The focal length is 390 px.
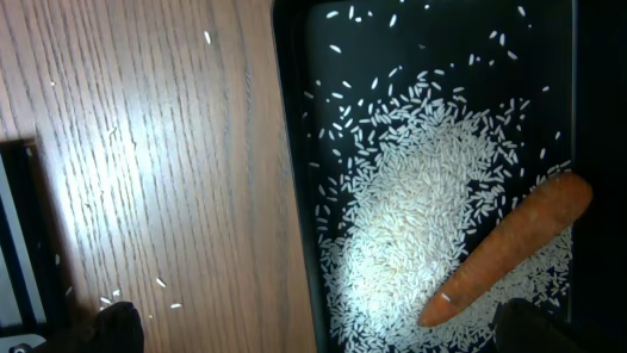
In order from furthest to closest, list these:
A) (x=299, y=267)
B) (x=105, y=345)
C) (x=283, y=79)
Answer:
(x=299, y=267) > (x=283, y=79) > (x=105, y=345)

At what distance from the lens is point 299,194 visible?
0.757 ft

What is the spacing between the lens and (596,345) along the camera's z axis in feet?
0.217

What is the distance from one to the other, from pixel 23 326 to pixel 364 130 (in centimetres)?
23.1

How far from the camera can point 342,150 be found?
0.755 ft

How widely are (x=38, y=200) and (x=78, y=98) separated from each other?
2.57 inches

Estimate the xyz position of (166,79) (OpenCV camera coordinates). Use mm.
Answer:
(-83, -54, 218)

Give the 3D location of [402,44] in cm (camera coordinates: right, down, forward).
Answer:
(5.1, -7.5, 22.1)

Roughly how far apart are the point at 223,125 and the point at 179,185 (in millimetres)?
45

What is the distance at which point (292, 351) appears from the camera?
0.841ft

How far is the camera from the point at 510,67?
0.748 feet

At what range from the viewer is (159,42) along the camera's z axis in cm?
21.4

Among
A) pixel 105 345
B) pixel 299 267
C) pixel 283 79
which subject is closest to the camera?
pixel 105 345

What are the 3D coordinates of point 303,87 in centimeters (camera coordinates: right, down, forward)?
(-0.6, -5.1, 22.2)

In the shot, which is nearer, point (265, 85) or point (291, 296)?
point (265, 85)

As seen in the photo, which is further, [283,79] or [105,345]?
[283,79]

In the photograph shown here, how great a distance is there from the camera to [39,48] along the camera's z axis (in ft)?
0.690

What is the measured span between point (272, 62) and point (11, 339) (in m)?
0.220

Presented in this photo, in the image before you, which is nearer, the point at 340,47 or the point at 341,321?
the point at 340,47

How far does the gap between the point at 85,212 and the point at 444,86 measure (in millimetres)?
225

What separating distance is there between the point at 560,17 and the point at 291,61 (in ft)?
0.524

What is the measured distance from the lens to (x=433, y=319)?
243mm

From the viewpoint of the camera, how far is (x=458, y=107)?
23.0cm
